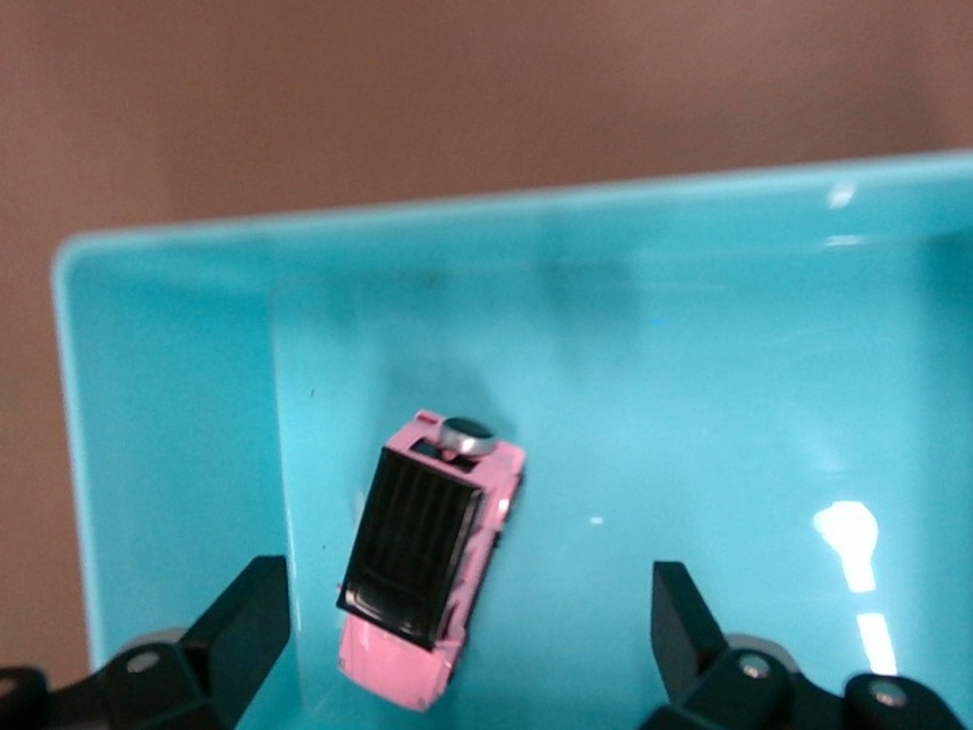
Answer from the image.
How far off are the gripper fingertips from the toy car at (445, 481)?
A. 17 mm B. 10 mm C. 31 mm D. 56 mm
D
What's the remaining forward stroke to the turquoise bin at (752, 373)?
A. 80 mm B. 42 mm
A
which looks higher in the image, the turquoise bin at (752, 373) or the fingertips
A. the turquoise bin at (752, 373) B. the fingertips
A
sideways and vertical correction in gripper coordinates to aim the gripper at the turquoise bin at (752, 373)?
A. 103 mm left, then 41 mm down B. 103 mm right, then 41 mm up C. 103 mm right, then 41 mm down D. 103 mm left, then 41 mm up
B
